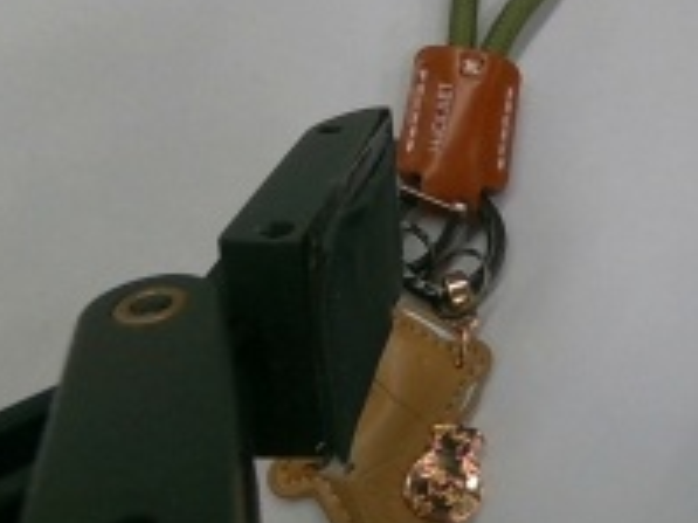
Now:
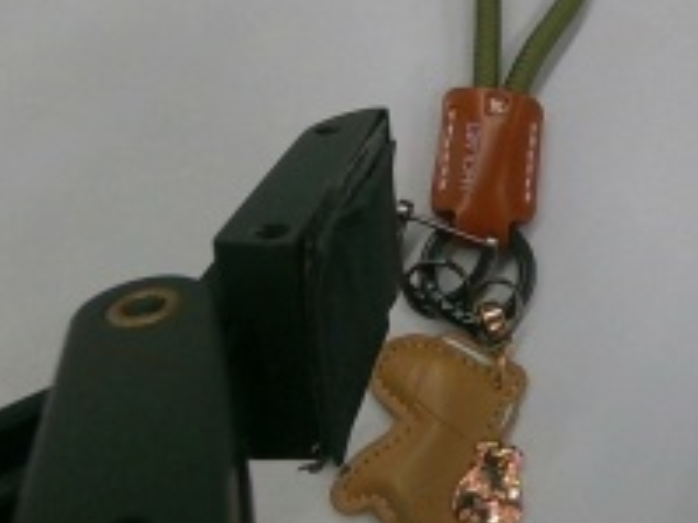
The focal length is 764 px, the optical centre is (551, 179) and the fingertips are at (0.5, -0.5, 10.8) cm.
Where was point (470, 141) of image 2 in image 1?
[442, 102]
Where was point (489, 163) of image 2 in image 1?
[461, 126]
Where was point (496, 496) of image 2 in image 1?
[452, 483]
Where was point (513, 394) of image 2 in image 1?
[476, 374]
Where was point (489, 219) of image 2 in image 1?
[459, 185]
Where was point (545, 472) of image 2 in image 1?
[509, 460]
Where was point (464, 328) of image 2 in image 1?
[426, 300]
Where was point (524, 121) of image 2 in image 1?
[500, 84]
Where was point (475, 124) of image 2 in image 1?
[448, 85]
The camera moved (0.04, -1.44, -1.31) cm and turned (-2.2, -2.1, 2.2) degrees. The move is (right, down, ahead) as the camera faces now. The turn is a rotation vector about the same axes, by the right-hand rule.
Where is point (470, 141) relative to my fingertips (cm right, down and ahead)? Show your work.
In image 1: (442, 102)
Lens distortion: small
With the camera's turn undone = (442, 102) rotated by (2.2, 2.1, -2.2) degrees = (467, 76)
Parallax in y = 76 - 141 = -65 px
Pixels from centre = 76 - 179 = -103 px
Depth = (focal length · move down - pixels from centre · move ahead) / parallax = (764 · (-1.44) - (-103) · (-1.31)) / (-65) = (-1100.16 - 134.93) / (-65) = -1235.09 / (-65) = 19.0 cm
Right of the camera = (x - centre x) · depth / focal length = (470 - 551) · 19.0 / 764 = -2.0 cm
Down from the camera = (y - centre y) · depth / focal length = (141 - 179) · 19.0 / 764 = -0.9 cm
From the fingertips = (right, down, depth) - fingertips = (-2.0, -0.9, 19.0) - (0.5, -0.5, 10.8) = (-2.5, -0.4, 8.2) cm
Would closing now pinch that exact spot? no
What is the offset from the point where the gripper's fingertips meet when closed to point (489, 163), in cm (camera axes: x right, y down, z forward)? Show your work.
In image 1: (461, 126)
Lens distortion: small
With the camera's turn undone = (461, 126) rotated by (2.2, 2.1, -2.2) degrees = (486, 100)
Parallax in y = 100 - 163 = -63 px
Pixels from centre = 100 - 179 = -79 px
Depth = (focal length · move down - pixels from centre · move ahead) / parallax = (764 · (-1.44) - (-79) · (-1.31)) / (-63) = (-1100.16 - 103.49) / (-63) = -1203.65 / (-63) = 19.1 cm
Right of the camera = (x - centre x) · depth / focal length = (489 - 551) · 19.1 / 764 = -1.6 cm
Down from the camera = (y - centre y) · depth / focal length = (163 - 179) · 19.1 / 764 = -0.4 cm
From the fingertips = (right, down, depth) - fingertips = (-1.6, -0.4, 19.1) - (0.5, -0.5, 10.8) = (-2.1, 0.1, 8.3) cm
Would closing now pinch that exact spot? no
